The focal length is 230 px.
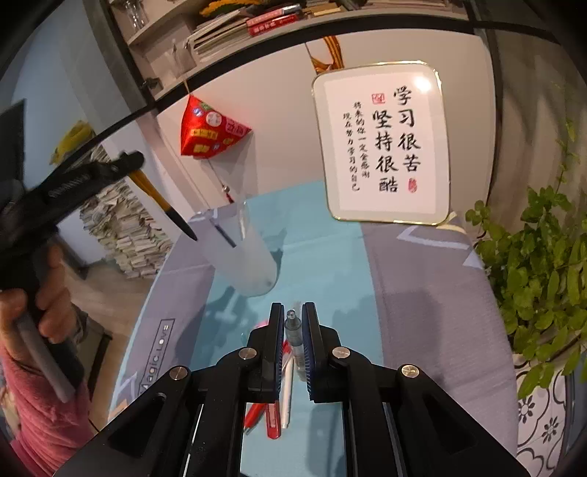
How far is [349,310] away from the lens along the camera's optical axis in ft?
0.825

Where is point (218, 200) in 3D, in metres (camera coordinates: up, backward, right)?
(0.186, -0.795, -0.272)

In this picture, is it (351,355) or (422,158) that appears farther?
(422,158)

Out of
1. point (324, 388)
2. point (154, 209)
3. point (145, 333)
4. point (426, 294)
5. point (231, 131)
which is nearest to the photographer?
point (324, 388)

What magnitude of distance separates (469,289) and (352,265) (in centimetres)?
15.9

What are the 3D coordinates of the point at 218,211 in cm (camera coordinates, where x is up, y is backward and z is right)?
(9.5, -52.8, -17.9)

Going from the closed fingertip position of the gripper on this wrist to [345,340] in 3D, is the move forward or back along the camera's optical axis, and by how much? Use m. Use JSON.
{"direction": "forward", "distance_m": 0.099}

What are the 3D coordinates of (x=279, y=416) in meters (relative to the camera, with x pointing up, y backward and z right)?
(-0.170, -0.187, -0.013)

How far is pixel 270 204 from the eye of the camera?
1.528ft

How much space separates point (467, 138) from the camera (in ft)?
1.550

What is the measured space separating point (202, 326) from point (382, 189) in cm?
33.4

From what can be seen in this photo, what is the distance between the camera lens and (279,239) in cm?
37.9

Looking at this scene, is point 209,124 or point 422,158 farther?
point 209,124

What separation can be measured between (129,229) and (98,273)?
1.662 m

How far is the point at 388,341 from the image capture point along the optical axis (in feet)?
0.687

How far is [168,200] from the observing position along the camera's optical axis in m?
0.731

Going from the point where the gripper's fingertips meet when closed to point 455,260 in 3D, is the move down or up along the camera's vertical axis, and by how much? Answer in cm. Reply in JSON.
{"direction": "up", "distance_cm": 2.4}

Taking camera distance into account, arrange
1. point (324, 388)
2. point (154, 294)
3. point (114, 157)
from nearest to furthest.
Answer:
1. point (324, 388)
2. point (154, 294)
3. point (114, 157)

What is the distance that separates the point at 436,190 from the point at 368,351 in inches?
9.02

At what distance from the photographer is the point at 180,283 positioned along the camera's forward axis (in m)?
0.390

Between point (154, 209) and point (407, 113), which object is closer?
point (407, 113)

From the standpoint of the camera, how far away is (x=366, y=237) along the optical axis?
316mm

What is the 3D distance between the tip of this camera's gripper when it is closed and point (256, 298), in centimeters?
19.1

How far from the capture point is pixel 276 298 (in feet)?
0.985

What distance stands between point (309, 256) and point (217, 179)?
54.9 cm

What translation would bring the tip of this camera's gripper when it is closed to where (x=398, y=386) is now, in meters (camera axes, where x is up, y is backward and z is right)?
(-0.011, 0.067, 0.036)

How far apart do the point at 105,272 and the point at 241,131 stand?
2405 mm
